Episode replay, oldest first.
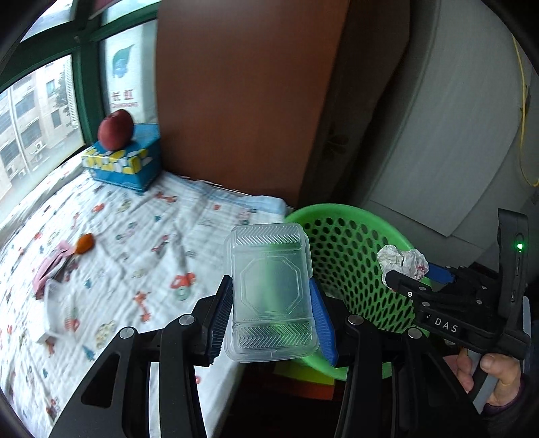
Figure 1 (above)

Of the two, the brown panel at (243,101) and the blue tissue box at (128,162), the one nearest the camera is the brown panel.
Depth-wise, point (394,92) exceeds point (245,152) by 7 cm.
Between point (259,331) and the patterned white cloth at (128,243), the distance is 29 cm.
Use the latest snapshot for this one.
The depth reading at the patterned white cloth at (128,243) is 29 cm.
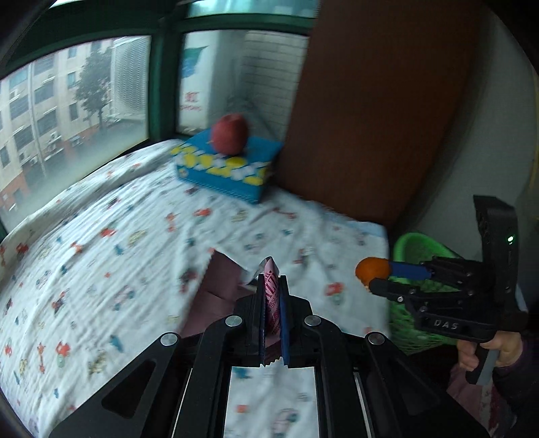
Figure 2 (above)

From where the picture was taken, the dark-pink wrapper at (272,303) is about 9 cm away.
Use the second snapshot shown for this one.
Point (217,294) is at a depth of 29 cm.
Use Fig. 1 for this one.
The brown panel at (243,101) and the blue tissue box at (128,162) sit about 24 cm from each other.
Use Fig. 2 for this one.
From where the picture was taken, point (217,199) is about 44 cm away.
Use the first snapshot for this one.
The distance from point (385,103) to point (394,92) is 6 cm.
